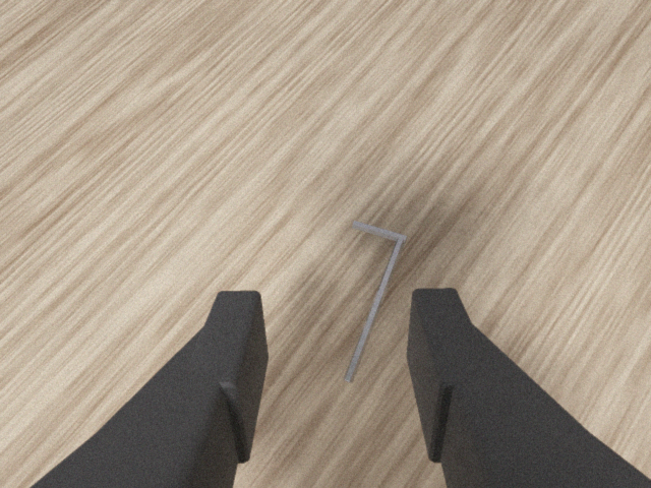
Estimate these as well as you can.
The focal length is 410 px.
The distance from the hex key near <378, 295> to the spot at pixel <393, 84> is 9.3 cm.
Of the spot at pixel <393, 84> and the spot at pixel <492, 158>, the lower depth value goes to the spot at pixel <492, 158>.
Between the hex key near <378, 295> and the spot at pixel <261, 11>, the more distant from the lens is the spot at pixel <261, 11>.
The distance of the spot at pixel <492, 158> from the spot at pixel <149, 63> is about 16.9 cm.
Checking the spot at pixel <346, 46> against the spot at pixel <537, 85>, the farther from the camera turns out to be the spot at pixel <346, 46>.
